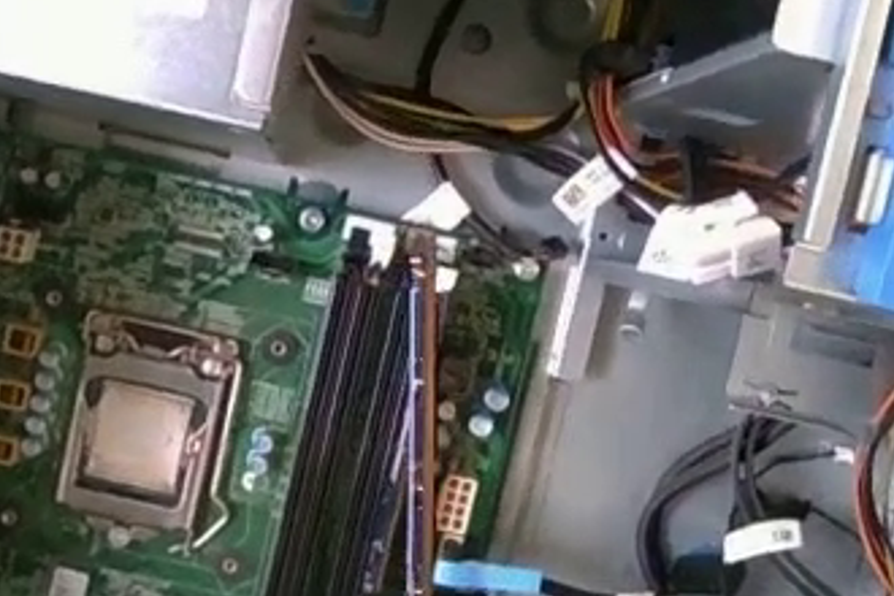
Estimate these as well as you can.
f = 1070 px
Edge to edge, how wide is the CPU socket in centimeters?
5.0 cm
